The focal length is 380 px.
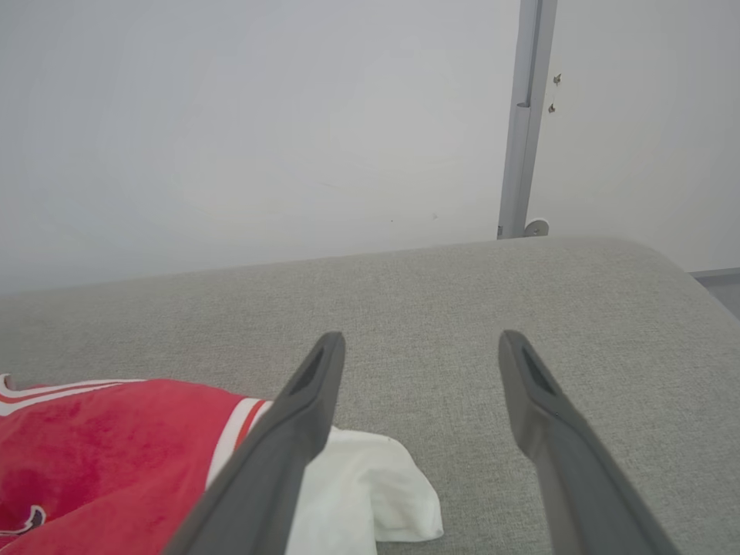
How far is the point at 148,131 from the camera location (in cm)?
48.3

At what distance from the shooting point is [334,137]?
50.1cm

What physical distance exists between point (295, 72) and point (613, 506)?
0.502m

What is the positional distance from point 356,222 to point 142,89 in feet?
0.977

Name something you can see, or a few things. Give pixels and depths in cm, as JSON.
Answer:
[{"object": "sleeve", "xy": [375, 486], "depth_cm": 20.0}]

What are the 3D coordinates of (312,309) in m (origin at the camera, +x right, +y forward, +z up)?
(-0.050, 0.347, -0.029)

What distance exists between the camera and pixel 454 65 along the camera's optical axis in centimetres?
45.8

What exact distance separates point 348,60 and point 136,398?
0.409 m

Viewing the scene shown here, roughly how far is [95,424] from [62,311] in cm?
24.2

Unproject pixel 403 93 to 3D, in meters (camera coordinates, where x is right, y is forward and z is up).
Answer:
(0.042, 0.475, 0.231)

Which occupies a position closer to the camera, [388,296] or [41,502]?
[41,502]

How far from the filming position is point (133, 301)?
390 millimetres

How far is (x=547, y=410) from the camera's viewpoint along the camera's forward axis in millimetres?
74

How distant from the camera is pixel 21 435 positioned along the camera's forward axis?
0.211 metres

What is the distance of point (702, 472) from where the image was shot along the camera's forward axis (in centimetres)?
19.9

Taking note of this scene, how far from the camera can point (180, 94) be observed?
461 millimetres

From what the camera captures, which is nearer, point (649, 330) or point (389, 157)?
point (649, 330)

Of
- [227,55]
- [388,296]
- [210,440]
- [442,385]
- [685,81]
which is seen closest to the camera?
[210,440]
